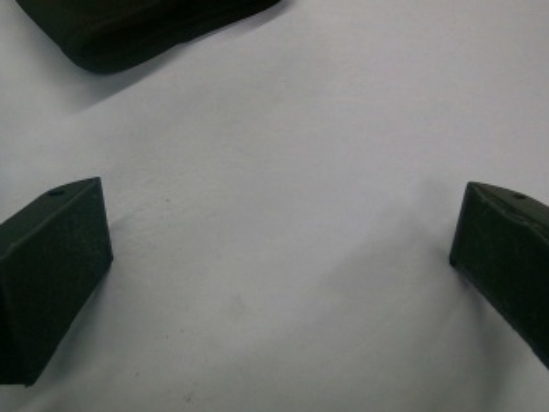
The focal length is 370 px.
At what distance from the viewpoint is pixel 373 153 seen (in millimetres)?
114

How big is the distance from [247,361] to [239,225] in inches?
1.35

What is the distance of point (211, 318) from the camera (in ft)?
0.295

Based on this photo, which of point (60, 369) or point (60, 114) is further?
point (60, 114)

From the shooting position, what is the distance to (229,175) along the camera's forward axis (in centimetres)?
10.7

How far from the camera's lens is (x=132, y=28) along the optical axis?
0.381 feet

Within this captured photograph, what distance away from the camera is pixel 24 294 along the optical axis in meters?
0.058

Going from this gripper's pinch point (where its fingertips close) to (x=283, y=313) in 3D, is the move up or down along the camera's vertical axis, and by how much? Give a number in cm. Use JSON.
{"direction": "down", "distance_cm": 2.0}

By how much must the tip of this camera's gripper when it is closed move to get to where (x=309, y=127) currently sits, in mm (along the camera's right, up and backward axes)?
(6, 31, -3)

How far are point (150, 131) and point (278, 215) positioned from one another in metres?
0.047

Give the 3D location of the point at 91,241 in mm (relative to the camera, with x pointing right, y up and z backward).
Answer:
(-39, -8, -78)

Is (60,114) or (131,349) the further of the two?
(60,114)

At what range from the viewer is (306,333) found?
0.090 metres

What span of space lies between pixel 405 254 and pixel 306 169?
3.6 cm

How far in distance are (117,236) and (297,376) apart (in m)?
0.058

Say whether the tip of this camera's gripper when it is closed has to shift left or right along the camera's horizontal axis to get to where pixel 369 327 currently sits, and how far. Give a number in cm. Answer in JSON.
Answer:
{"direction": "right", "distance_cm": 1.8}

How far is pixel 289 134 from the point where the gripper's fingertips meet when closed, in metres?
0.028

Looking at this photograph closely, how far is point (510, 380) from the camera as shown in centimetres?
9.0

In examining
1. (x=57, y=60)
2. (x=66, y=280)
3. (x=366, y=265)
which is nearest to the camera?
(x=66, y=280)

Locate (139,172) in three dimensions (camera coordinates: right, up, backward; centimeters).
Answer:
(-3.9, 1.0, -10.5)

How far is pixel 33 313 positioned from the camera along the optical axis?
61mm

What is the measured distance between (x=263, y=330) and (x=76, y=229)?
4.8 cm

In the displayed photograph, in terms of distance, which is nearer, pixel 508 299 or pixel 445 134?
pixel 508 299

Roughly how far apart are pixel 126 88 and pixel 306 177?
0.213 feet

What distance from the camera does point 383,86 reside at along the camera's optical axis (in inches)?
4.92

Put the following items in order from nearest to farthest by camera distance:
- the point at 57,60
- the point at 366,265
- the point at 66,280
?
the point at 66,280
the point at 366,265
the point at 57,60

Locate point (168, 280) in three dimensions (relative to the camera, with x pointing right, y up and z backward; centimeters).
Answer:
(-2.7, -1.9, -9.3)
